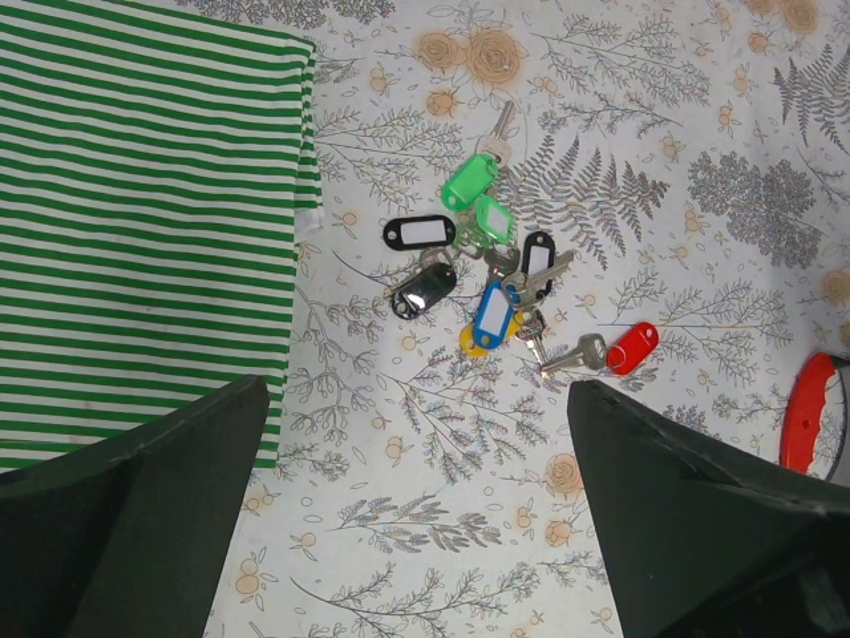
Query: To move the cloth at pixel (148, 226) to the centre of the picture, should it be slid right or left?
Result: Right.
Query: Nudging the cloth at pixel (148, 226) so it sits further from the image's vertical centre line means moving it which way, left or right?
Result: Left.
